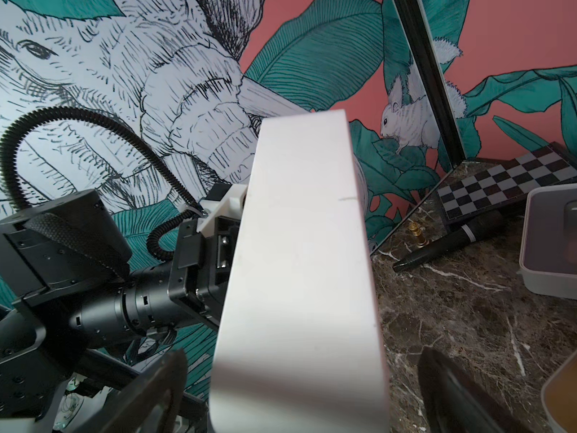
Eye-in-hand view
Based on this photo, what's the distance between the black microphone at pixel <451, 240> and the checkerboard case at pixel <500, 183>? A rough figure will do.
16 cm
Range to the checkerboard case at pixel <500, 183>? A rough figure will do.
51 cm
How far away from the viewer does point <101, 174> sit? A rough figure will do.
45 cm
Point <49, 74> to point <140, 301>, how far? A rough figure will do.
42 cm
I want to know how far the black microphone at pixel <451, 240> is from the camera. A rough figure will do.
50 cm
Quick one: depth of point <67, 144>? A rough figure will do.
42 cm
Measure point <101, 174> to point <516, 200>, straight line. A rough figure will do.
79 cm
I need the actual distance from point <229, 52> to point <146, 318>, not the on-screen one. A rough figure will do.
45 cm
